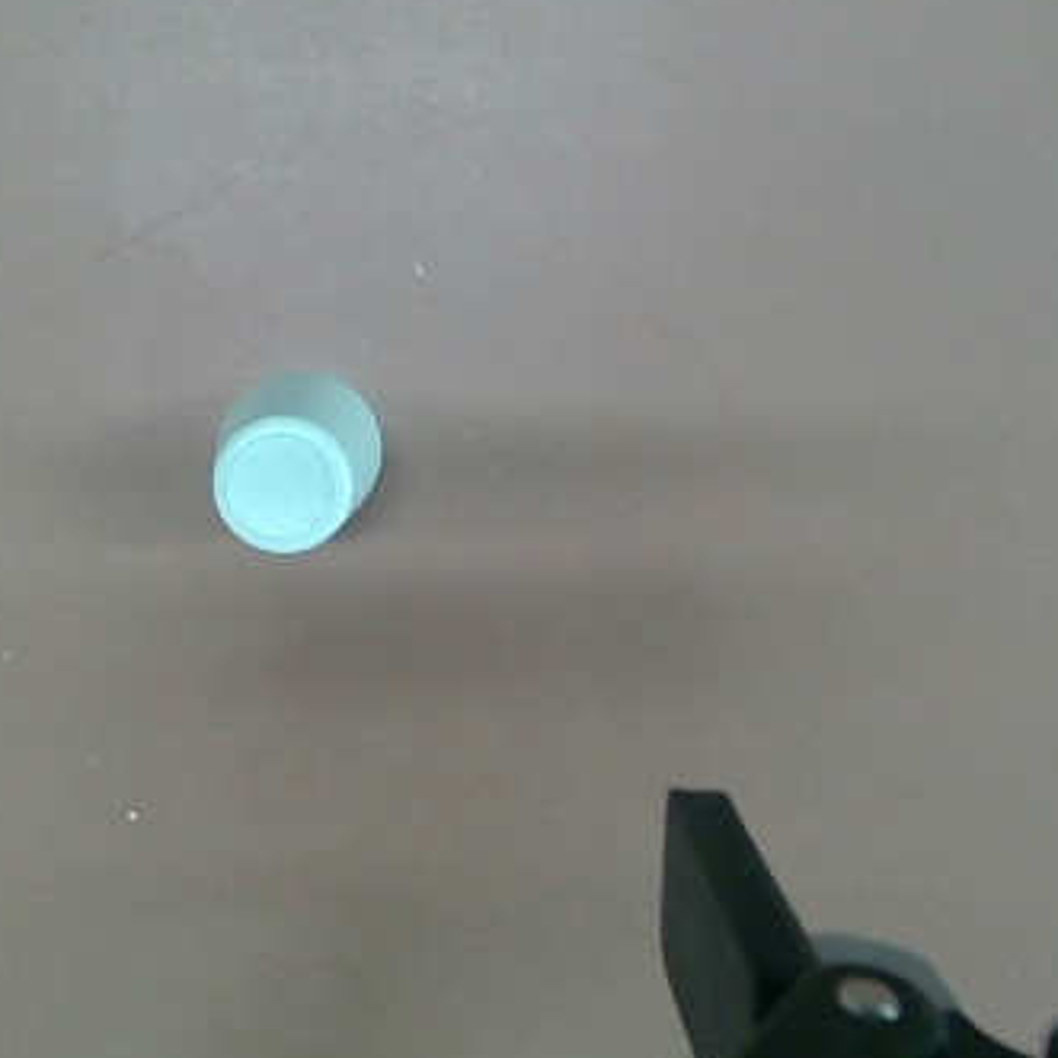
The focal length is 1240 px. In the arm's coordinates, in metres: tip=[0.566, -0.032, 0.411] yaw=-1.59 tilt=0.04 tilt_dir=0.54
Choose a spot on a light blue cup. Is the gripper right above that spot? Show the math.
Light blue cup: pixel (298, 445)
Where the gripper would land: (382, 424)
Error right in the image: about -0.031 m
Error up in the image: about 0.002 m
Image right, in the arm's axes = (cos(yaw), sin(yaw)) = (cos(-1.59), sin(-1.59)) = (-0.019, -1.000)
Image up, in the arm's axes = (-sin(yaw), cos(yaw)) = (1.000, -0.019)
Move = error right * image right + error up * image up = -0.031 * (-0.019, -1.000) + 0.002 * (1.000, -0.019) = (0.003, 0.031) m
Target = tip + move = (0.566, -0.032) + (0.003, 0.031) = (0.569, -0.001) m
Distance to move = sqrt(0.003^2 + 0.031^2) = 0.031 m
Lined up (within 0.02 m)? 0.031 >= 0.02, so no
